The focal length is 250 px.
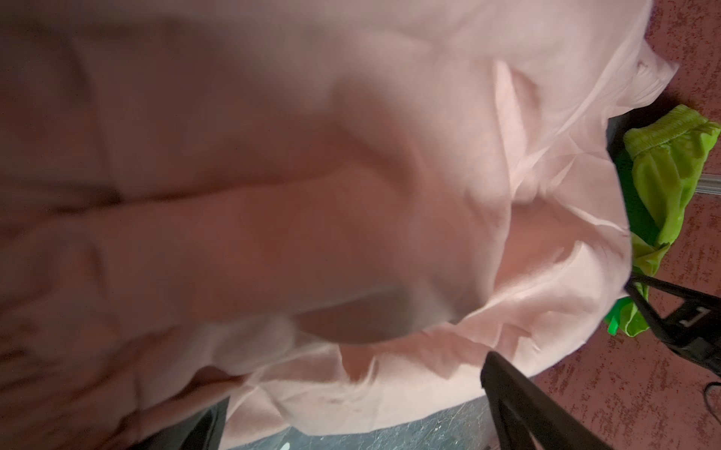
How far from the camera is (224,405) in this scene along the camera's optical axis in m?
0.089

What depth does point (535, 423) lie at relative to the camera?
0.223 ft

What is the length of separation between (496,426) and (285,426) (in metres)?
0.104

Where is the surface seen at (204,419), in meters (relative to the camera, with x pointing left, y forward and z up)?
(0.048, 0.080, -0.058)

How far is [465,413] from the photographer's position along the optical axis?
350 mm

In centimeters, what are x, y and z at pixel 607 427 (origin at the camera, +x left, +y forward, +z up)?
(-60.1, 60.7, -45.8)

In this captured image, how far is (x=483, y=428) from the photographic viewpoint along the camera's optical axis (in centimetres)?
44.7

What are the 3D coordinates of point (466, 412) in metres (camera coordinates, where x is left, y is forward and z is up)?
(-0.151, 0.352, -0.246)

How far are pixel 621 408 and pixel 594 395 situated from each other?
4.8cm

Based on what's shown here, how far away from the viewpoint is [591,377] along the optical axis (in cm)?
65.0

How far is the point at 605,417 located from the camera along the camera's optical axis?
2.013 ft

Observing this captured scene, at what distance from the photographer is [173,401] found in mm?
68

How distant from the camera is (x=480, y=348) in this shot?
0.184m

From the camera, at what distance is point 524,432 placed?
78 mm
